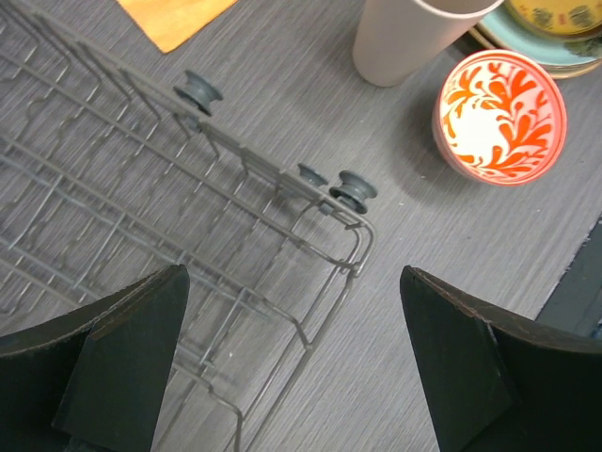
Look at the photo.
If the hand sits mid-frame, which side of it, left or right, has more room to spare because of the small white-and-red bowl @ (500,112)?
left
Which way should a virtual pan shift the view, right or left, so that the small white-and-red bowl @ (500,112) drifts toward the edge?
left
